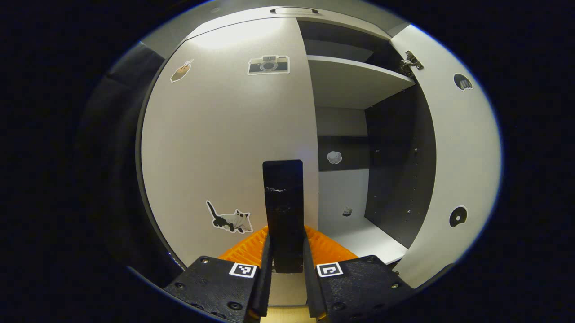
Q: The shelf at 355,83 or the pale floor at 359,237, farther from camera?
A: the pale floor
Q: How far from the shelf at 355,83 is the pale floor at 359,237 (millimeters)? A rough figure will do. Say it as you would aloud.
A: four hundred forty millimetres
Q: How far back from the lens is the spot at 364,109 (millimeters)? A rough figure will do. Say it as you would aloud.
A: three hundred ninety-seven millimetres
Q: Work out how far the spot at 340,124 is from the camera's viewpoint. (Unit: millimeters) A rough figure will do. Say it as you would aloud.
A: four hundred twelve millimetres
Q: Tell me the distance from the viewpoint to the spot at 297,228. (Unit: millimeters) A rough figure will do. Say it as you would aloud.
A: one hundred five millimetres
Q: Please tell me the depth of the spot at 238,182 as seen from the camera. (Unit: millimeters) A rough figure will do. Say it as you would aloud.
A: one hundred thirty-five millimetres
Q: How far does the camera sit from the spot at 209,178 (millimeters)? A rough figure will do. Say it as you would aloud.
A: one hundred thirty-five millimetres
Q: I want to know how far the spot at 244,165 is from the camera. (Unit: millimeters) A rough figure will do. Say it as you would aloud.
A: one hundred thirty-three millimetres
